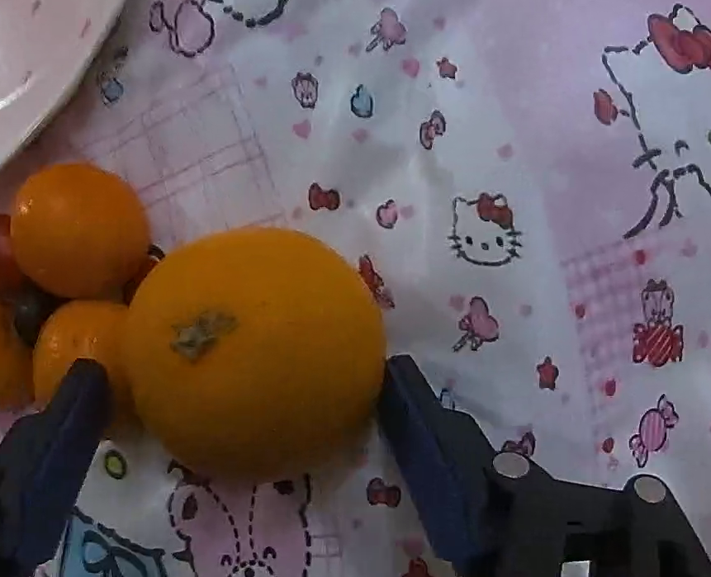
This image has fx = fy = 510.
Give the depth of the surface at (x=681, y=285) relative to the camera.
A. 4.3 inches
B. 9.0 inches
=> A. 4.3 inches
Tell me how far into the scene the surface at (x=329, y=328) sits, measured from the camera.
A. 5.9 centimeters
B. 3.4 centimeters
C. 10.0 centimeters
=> C. 10.0 centimeters
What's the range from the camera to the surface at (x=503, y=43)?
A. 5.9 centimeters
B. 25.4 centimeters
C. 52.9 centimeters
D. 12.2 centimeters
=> D. 12.2 centimeters
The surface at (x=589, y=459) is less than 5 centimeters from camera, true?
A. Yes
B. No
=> B. No
